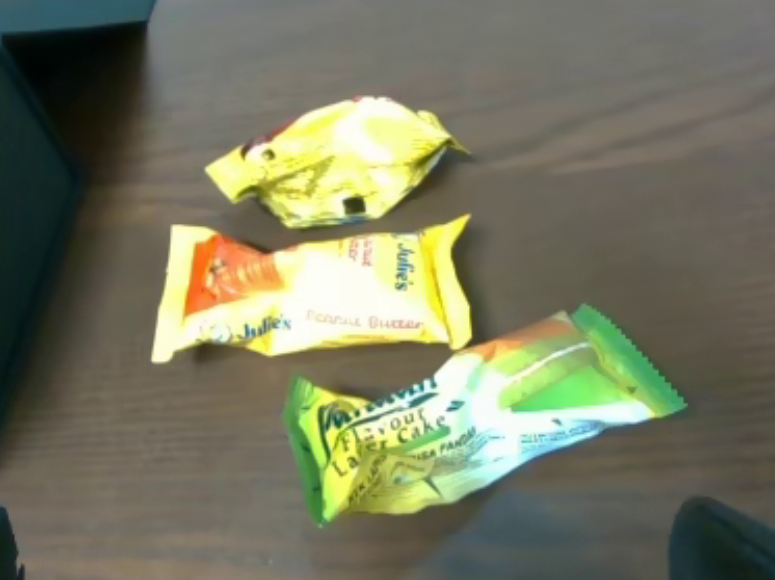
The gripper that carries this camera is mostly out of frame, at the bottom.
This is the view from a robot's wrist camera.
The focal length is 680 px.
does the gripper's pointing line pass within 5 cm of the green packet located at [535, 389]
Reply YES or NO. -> NO
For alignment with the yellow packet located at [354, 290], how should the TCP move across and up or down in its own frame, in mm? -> The gripper should go 7 mm right and 28 mm down.
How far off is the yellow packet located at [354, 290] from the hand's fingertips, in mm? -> I'd put it at 163 mm.
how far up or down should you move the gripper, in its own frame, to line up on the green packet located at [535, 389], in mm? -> The up/down offset of the green packet located at [535, 389] from the tool axis, in the gripper's frame, is 39 mm down.
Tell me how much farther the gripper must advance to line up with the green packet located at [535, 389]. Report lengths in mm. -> Roughly 108 mm ahead of the tips.
